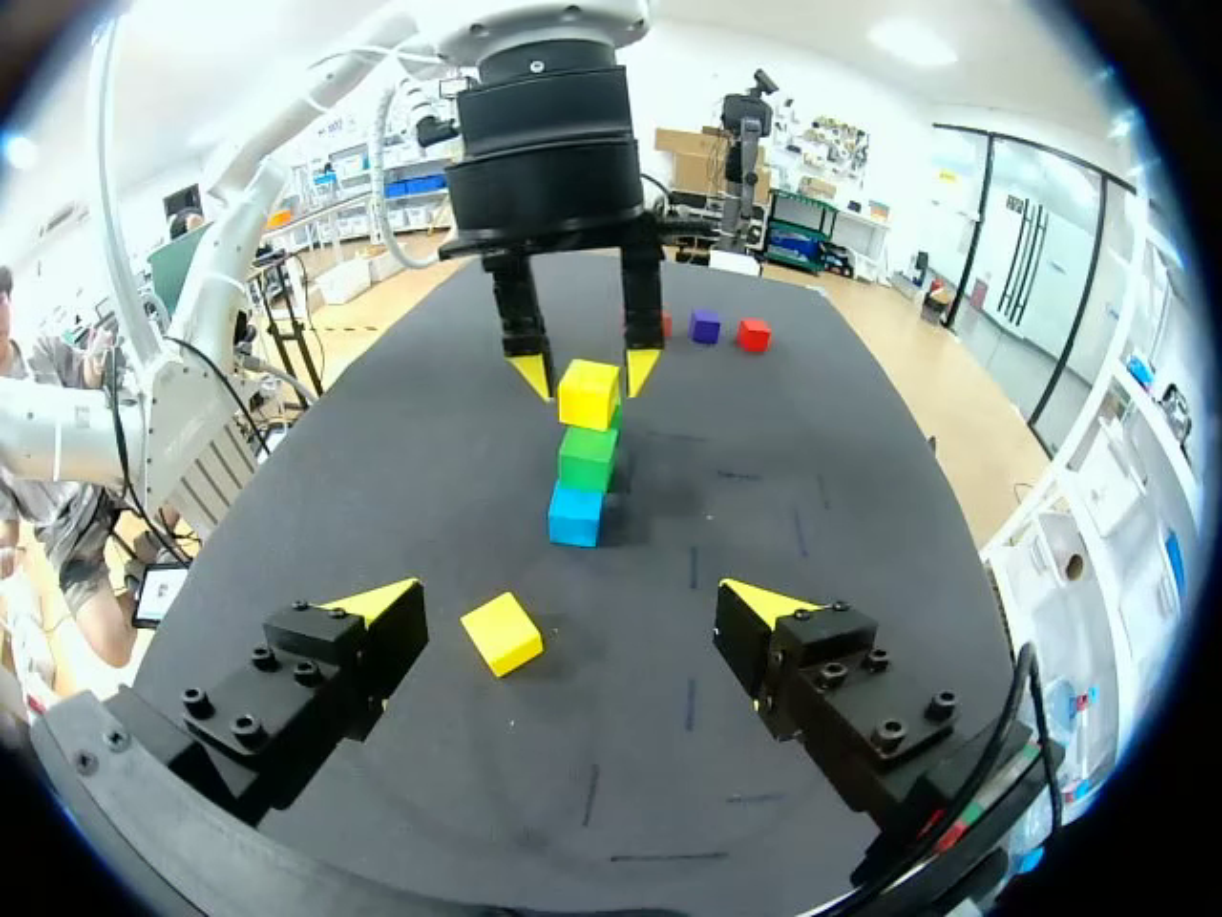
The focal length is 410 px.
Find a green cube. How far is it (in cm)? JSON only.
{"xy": [587, 449], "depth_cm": 23.4}
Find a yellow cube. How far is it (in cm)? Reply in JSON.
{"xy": [503, 631], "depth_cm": 18.1}
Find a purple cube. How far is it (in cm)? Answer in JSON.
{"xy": [707, 325], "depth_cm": 44.3}
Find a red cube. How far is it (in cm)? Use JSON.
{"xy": [753, 329], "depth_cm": 43.2}
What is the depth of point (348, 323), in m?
2.196
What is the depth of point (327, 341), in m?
2.046
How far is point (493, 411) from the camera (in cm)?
35.3
